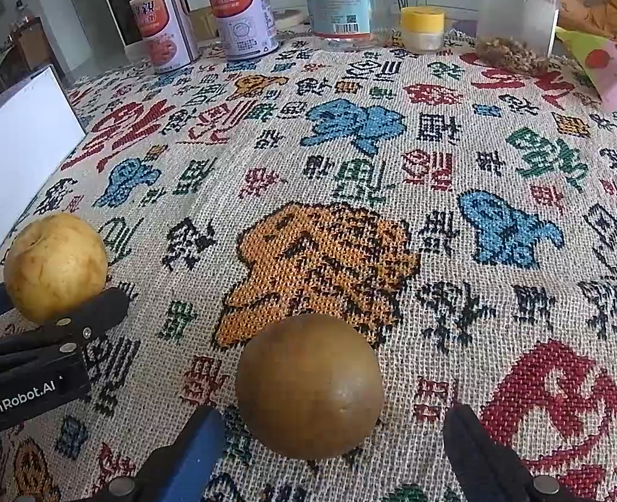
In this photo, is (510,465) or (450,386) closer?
(510,465)

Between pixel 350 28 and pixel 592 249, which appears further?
pixel 350 28

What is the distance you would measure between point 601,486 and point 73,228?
10.49 inches

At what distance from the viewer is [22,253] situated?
0.479 ft

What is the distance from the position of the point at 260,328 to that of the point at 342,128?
0.156 m

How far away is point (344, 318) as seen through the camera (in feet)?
0.501

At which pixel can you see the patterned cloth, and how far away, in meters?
[445,202], 0.187 meters

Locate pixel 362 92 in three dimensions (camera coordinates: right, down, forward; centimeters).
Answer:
(4.2, -13.3, 28.5)

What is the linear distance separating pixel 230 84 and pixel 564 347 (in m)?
0.353

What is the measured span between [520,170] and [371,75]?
169mm

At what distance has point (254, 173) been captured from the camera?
23.0 cm

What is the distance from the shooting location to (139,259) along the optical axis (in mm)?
198

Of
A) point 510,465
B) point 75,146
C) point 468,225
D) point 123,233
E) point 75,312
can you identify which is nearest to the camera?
point 510,465

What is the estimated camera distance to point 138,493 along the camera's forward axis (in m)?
0.061

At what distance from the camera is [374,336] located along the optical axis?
14.6 cm

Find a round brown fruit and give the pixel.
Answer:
(309, 385)

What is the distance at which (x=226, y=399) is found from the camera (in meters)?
0.137

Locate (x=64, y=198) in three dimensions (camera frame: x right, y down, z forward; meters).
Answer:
(-0.212, -0.055, 0.271)

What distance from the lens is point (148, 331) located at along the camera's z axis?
6.46 inches
